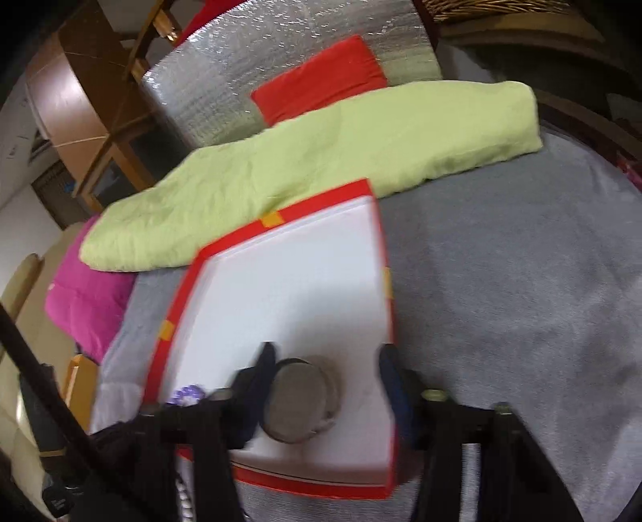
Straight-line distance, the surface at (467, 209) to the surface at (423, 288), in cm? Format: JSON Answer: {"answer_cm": 10.5}
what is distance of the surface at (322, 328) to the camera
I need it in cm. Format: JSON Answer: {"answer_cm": 18.6}
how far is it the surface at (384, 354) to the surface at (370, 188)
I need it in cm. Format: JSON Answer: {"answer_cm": 19.9}
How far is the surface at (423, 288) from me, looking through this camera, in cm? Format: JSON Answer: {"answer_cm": 17.6}
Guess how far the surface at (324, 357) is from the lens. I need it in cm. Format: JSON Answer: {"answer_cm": 17.0}
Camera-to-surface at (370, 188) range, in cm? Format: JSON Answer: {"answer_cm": 25.2}
